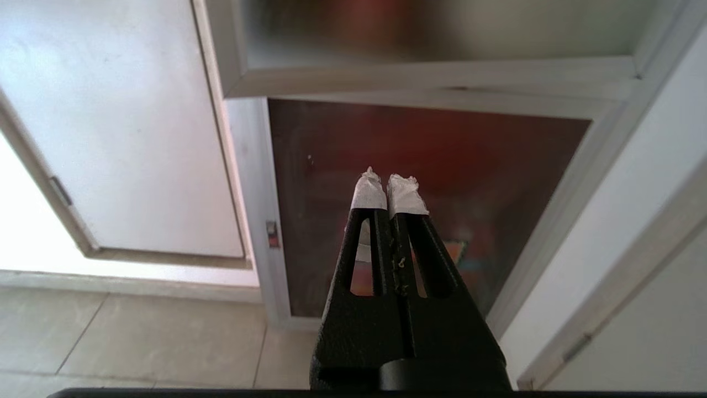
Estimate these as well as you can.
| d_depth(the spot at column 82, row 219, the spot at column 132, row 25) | 37.1 cm |
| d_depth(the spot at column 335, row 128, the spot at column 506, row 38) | 16.8 cm |
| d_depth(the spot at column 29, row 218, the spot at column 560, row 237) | 29.2 cm |
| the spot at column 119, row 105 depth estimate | 84.4 cm |
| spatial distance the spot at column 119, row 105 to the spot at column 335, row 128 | 58.2 cm |
